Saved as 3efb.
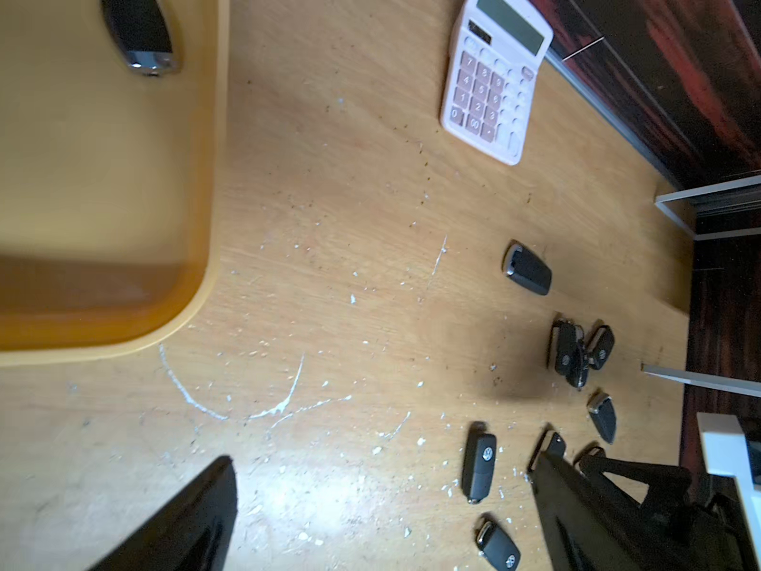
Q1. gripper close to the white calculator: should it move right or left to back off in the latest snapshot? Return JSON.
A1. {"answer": "left"}

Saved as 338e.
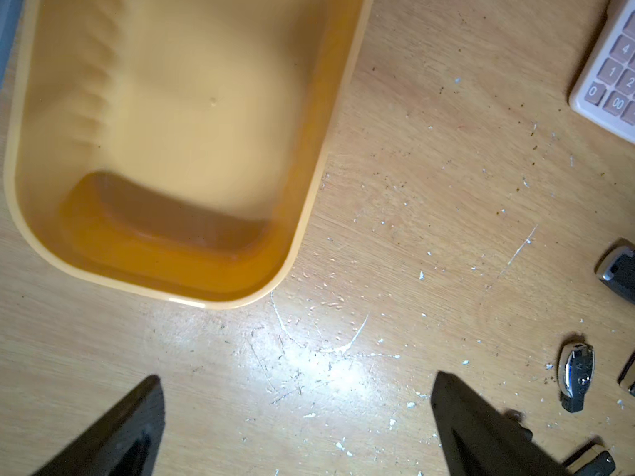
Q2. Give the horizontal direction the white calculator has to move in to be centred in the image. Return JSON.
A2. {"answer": "left"}

